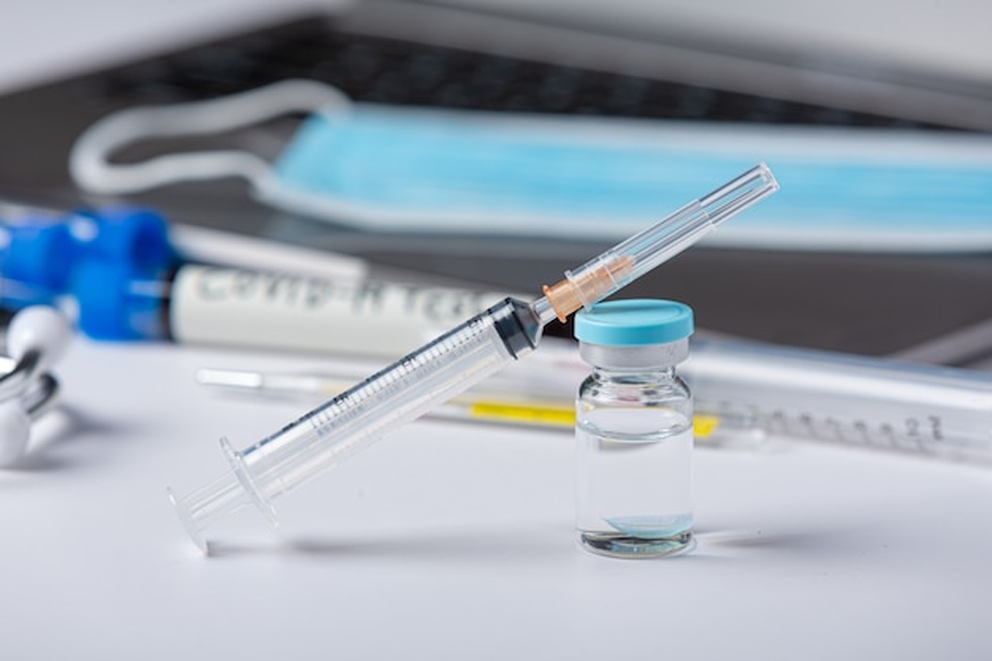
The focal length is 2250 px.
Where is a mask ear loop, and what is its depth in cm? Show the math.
Location: (192, 124)
Endpoints: (72, 168), (347, 99)
Size in the image = √((347 − 72)² + (168 − 99)²) = 284 px
Physical size ≈ 7.5 cm
Distance = focal length × physical size ÷ size in the image = 2250 × 7.5 ÷ 284 = 59.4 cm
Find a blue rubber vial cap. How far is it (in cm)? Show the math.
Location: (634, 322)
Endpoints: (576, 325), (691, 320)
Size in the image = √((691 − 576)² + (325 − 320)²) = 115 px
Physical size ≈ 1.8 cm
Distance = focal length × physical size ÷ size in the image = 2250 × 1.8 ÷ 115 = 35.2 cm
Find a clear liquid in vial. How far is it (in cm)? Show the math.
Location: (634, 481)
Endpoints: (631, 408), (637, 555)
Size in the image = √((637 − 631)² + (555 − 408)²) = 147 px
Physical size ≈ 2.4 cm
Distance = focal length × physical size ÷ size in the image = 2250 × 2.4 ÷ 147 = 36.7 cm
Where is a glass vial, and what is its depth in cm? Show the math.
Location: (633, 430)
Endpoints: (633, 300), (636, 557)
Size in the image = √((636 − 633)² + (557 − 300)²) = 257 px
Physical size ≈ 4.1 cm
Distance = focal length × physical size ÷ size in the image = 2250 × 4.1 ÷ 257 = 35.9 cm
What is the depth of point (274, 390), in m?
0.44
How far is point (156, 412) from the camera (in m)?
0.43
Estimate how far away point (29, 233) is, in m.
0.48
